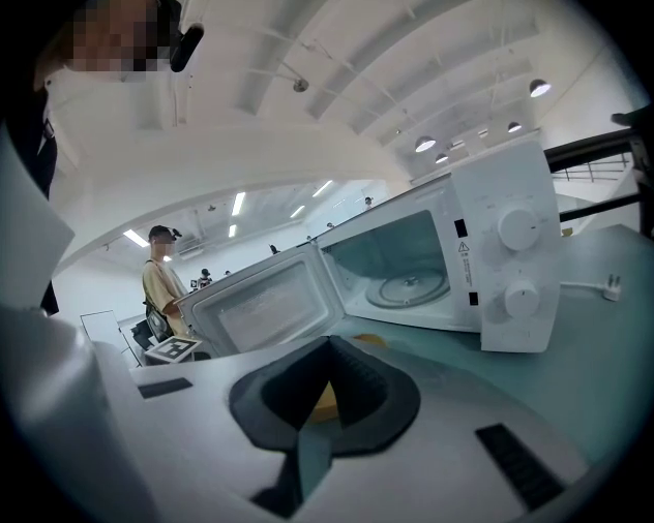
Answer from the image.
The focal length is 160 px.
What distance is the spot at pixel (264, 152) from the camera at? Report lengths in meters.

I'd say 2.153 m.

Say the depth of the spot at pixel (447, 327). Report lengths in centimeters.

About 21.4 cm.

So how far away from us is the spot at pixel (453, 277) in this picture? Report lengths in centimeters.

18.4 cm from the camera.

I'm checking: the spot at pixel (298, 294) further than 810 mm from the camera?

nope

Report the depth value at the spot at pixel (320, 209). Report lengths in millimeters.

About 5345 mm.

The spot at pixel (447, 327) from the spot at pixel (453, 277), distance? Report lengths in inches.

3.8 in or so.

